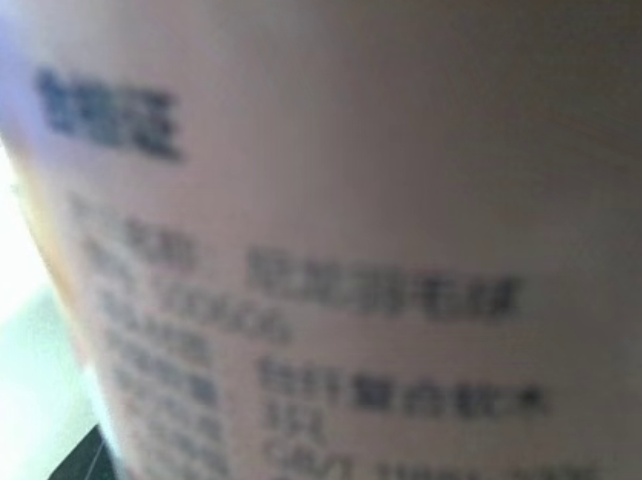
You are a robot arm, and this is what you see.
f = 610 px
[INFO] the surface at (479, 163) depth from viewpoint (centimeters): 4.1
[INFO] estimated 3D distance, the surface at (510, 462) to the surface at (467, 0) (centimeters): 3.4
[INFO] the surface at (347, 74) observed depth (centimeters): 4.1
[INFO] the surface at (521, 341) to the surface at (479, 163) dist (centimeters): 1.4
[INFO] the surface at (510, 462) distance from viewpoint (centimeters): 4.7
